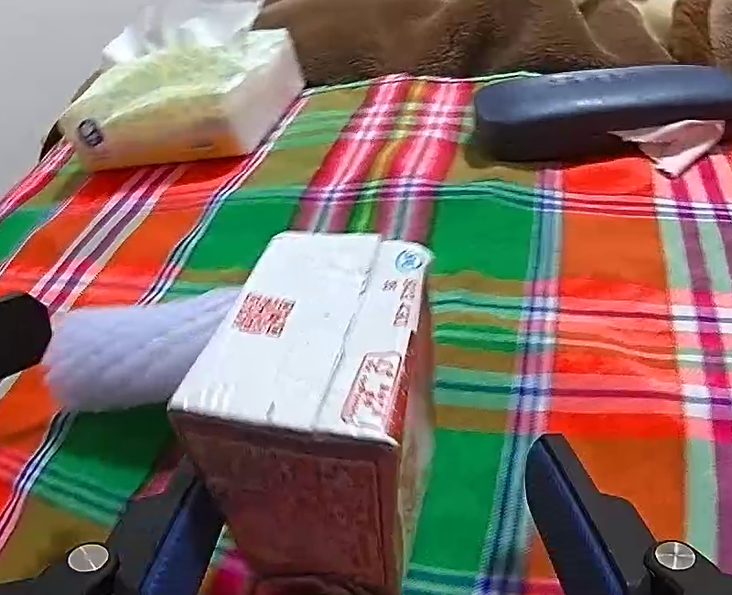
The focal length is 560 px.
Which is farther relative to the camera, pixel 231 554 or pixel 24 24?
pixel 24 24

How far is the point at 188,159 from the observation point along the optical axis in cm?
33.1

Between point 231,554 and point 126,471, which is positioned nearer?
point 231,554

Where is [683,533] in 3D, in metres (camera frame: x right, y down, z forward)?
(0.084, 0.063, 0.123)

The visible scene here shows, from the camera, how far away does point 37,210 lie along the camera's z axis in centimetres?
33.9

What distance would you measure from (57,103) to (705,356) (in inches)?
52.63

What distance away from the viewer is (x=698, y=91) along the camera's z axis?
0.242 metres

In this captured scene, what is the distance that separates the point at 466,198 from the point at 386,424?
181mm

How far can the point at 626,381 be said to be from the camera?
6.40 inches

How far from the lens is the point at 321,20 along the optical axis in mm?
454

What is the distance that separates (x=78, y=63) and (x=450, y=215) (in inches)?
49.86

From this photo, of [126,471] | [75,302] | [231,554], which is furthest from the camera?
[75,302]

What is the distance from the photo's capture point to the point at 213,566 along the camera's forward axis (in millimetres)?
145

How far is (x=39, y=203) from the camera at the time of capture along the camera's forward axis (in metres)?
0.346

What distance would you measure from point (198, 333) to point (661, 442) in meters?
0.143

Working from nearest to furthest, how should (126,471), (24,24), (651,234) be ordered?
(126,471), (651,234), (24,24)

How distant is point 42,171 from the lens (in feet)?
1.258

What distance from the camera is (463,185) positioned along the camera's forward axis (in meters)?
0.253

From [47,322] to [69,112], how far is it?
266 millimetres

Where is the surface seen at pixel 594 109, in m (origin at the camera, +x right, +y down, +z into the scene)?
(0.111, -0.092, 0.248)

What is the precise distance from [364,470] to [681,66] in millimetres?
290

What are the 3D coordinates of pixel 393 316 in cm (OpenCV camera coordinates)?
(0.5, 0.3, 9.8)

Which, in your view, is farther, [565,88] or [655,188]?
[565,88]
